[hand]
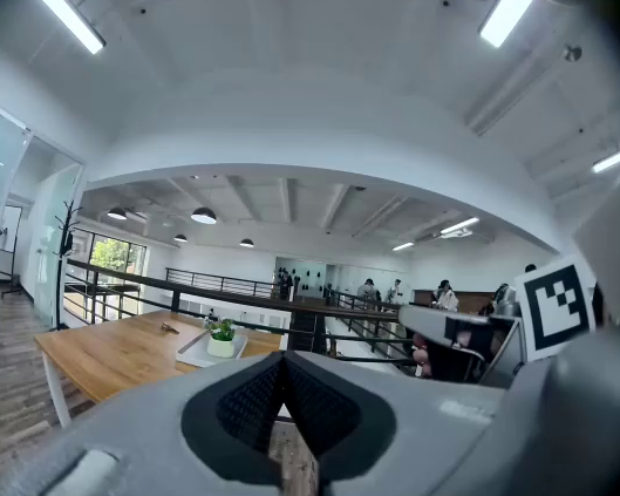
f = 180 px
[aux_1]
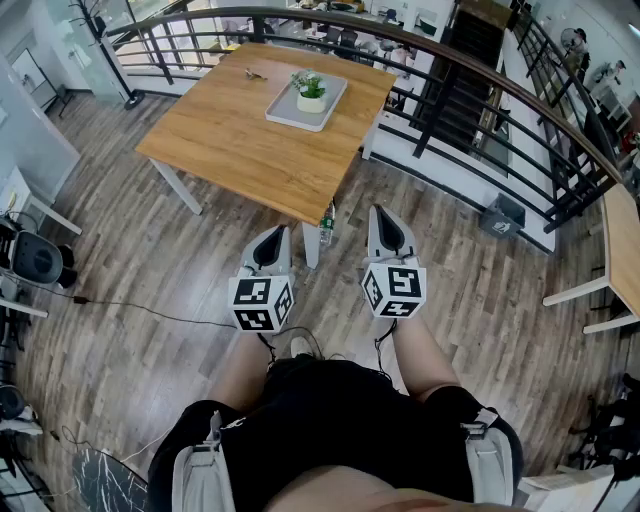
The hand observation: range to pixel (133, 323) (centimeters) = 71
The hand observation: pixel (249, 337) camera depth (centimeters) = 104
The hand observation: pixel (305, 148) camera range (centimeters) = 162
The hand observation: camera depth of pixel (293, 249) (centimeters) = 734
